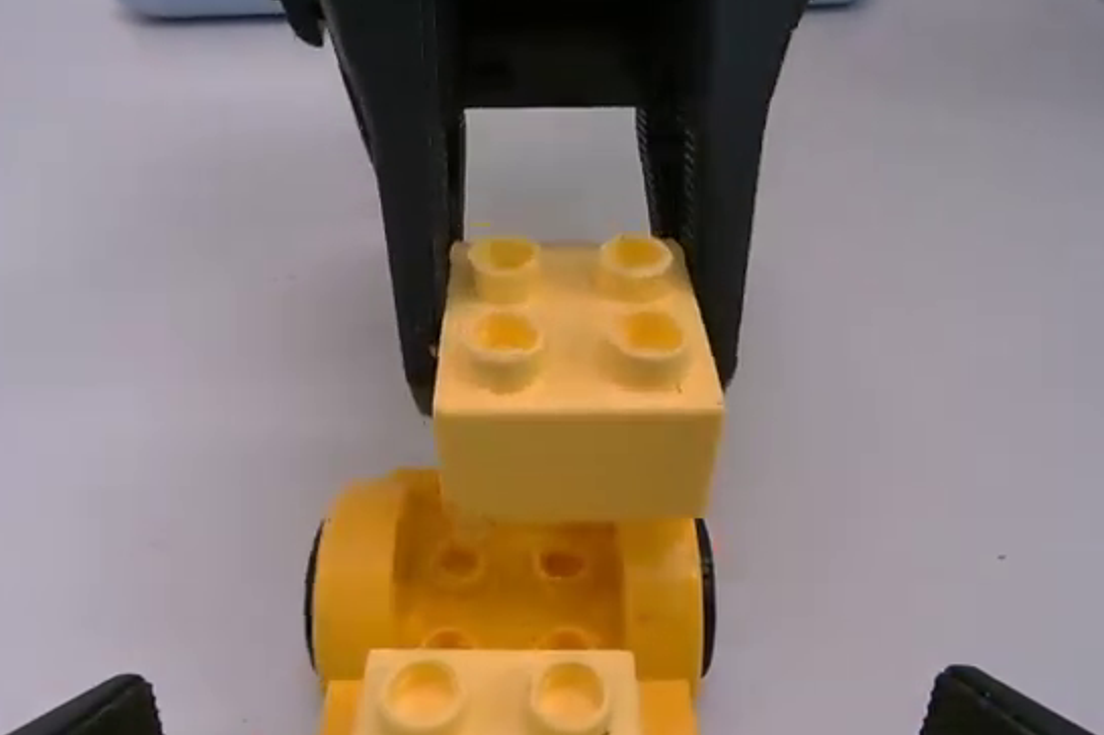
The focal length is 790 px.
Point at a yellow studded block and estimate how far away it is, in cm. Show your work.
Location: (578, 405)
Edges: (435, 381), (715, 377)
Apparent size = sqrt((715 - 435)^2 + (381 - 377)^2) = 280 px
Real size: about 3.3 cm
Distance = focal length * real size / apparent size = 790 * 3.3 / 280 = 9.3 cm
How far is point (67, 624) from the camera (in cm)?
14.2
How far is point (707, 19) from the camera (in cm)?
9.9
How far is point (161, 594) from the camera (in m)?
0.147
